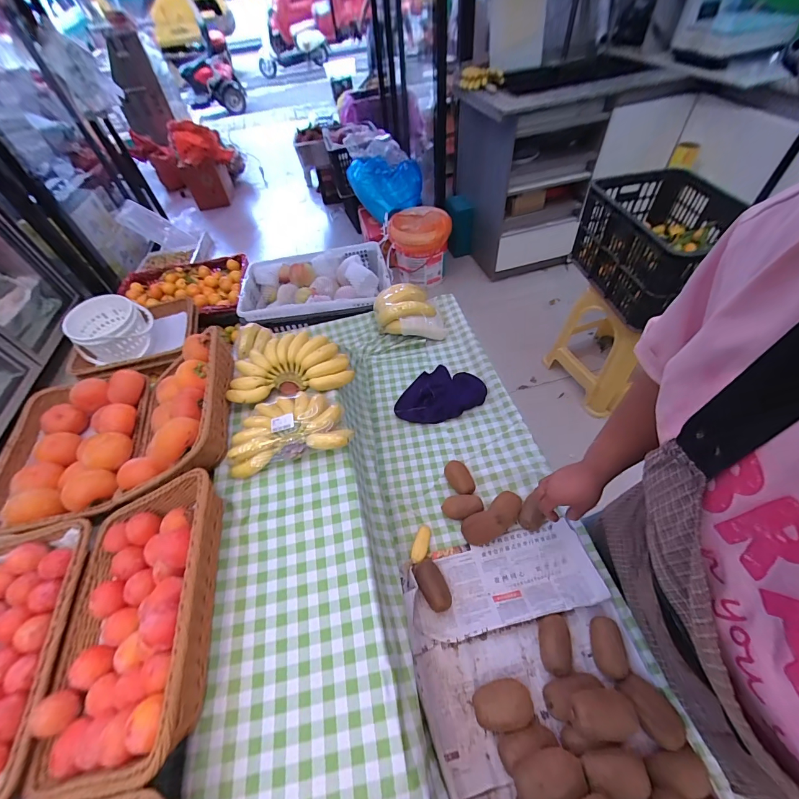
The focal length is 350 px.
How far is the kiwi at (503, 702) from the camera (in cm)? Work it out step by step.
Edges: (473, 706), (534, 706)
True size ≈ 8.7 cm
Size in pixels = 534 - 473 = 61 px
Depth = focal length · true size / size in pixels = 350 · 8.7 / 61 = 49.9 cm
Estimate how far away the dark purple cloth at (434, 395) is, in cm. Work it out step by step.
Edges: (396, 416), (482, 381)
True size ≈ 22.6 cm
Size in pixels = √((482 - 396)² + (416 - 381)²) = 93 px
Depth = focal length · true size / size in pixels = 350 · 22.6 / 93 = 85.1 cm
